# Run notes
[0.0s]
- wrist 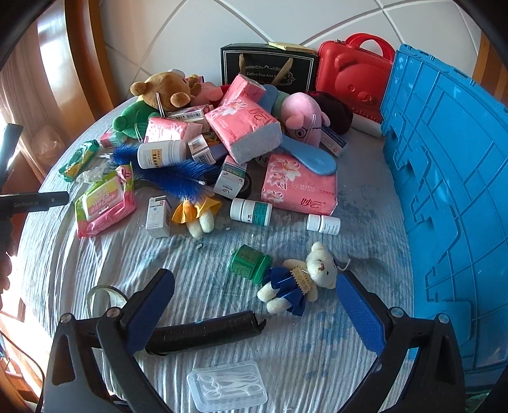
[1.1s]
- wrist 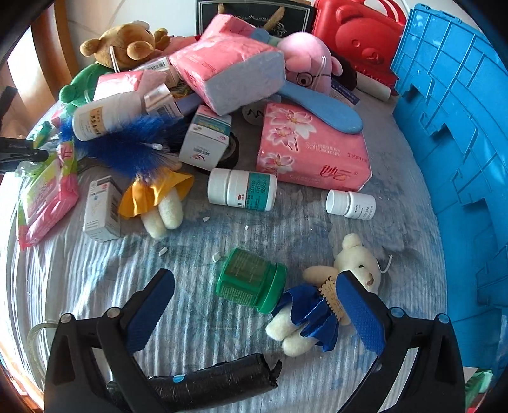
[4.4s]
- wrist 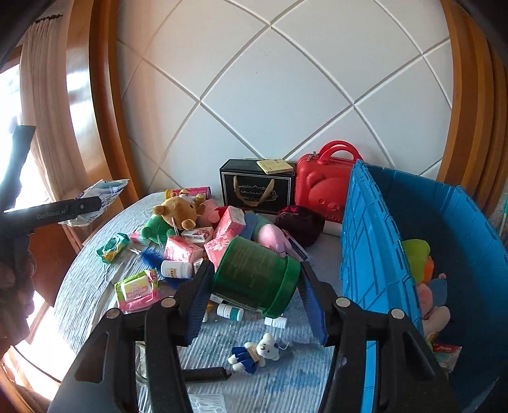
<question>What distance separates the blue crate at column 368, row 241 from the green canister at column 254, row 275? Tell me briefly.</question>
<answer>Straight line: 10.1 inches.</answer>
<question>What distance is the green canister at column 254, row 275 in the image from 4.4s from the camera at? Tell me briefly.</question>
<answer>Estimated at 4.1 inches.</answer>
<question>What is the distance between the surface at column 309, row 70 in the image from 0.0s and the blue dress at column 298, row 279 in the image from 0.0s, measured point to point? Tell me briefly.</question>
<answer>Estimated: 21.2 inches.</answer>
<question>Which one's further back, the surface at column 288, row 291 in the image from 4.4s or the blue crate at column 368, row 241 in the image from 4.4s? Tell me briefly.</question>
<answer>My answer is the blue crate at column 368, row 241 in the image from 4.4s.</answer>
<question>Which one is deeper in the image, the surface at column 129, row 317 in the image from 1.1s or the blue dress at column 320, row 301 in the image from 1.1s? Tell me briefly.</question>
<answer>The blue dress at column 320, row 301 in the image from 1.1s is farther.</answer>
